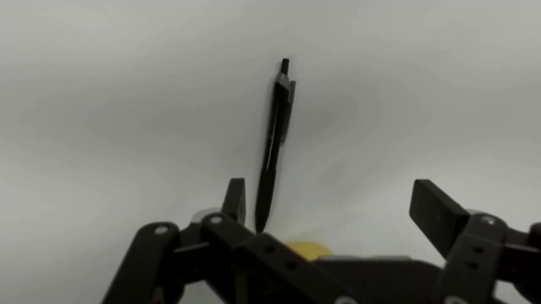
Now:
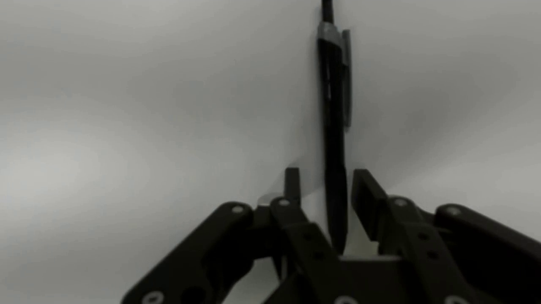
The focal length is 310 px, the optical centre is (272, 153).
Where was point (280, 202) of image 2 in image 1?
on the gripper
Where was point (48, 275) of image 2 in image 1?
[8, 237]
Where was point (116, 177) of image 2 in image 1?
[97, 158]
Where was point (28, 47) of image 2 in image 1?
[49, 48]
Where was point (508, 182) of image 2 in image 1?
[374, 195]
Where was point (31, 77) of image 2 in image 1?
[45, 71]
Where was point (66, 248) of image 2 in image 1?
[34, 214]
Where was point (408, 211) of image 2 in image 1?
on the gripper
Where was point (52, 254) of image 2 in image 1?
[18, 219]
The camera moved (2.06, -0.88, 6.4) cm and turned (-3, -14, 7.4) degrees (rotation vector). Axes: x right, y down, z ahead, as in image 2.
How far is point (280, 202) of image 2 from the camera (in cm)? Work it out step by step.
Match in image 1: it moves with the camera, so can't triangulate
Estimated depth: about 12.6 cm
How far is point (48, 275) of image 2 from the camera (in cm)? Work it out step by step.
Match in image 1: (8, 237)
Lens distortion: small
Without the rotation = (8, 237) rotated by (3, 14, -7.4) degrees = (130, 232)
Parallax in x = 130 - 48 = 82 px
Pixels from centre = 130 - 272 = -142 px
Depth = (focal length * move right - pixels from centre * move ahead) / parallax = (310 * 2.06 - (-142) * 6.4) / 82 = (638.6 - (-908.8)) / 82 = 1547.4 / 82 = 18.9 cm
